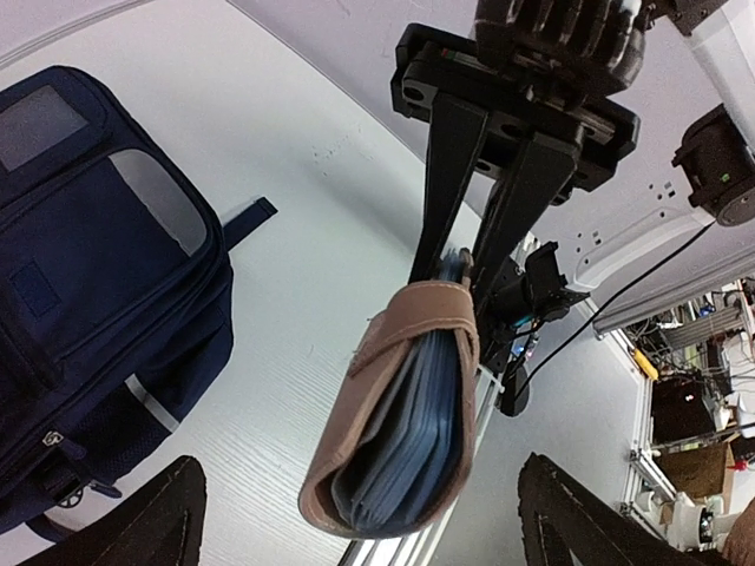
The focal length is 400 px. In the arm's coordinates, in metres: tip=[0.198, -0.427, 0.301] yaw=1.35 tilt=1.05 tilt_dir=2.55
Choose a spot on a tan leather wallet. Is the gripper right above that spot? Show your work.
Tan leather wallet: pixel (428, 305)
Going straight down, the gripper lands at: (345, 478)
Gap right in the picture: about 0.016 m
Gap up in the picture: about 0.050 m
Picture right, in the arm's axes = (cos(yaw), sin(yaw)) = (cos(1.35), sin(1.35)) = (0.219, 0.976)
Picture up, in the arm's axes = (-sin(yaw), cos(yaw)) = (-0.976, 0.219)
Move = gap right * picture right + gap up * picture up = 0.016 * (0.219, 0.976) + 0.050 * (-0.976, 0.219) = (-0.045, 0.027) m
Target = tip + move = (0.198, -0.427) + (-0.045, 0.027) = (0.153, -0.400) m
Distance to move = sqrt((-0.045)^2 + 0.027^2) = 0.052 m
Lined up (within 0.02 m)? 0.052 >= 0.02, so no
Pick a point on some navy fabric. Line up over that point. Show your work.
Navy fabric: pixel (116, 276)
Going straight down, the gripper lands at: (345, 478)
Gap right in the picture: about -0.094 m
Gap up in the picture: about 0.114 m
Picture right, in the arm's axes = (cos(yaw), sin(yaw)) = (cos(1.35), sin(1.35)) = (0.219, 0.976)
Picture up, in the arm's axes = (-sin(yaw), cos(yaw)) = (-0.976, 0.219)
Move = gap right * picture right + gap up * picture up = -0.094 * (0.219, 0.976) + 0.114 * (-0.976, 0.219) = (-0.132, -0.067) m
Target = tip + move = (0.198, -0.427) + (-0.132, -0.067) = (0.066, -0.494) m
Distance to move = sqrt((-0.132)^2 + (-0.067)^2) = 0.148 m
Lined up to begin with (within 0.02 m)? 0.148 >= 0.02, so no
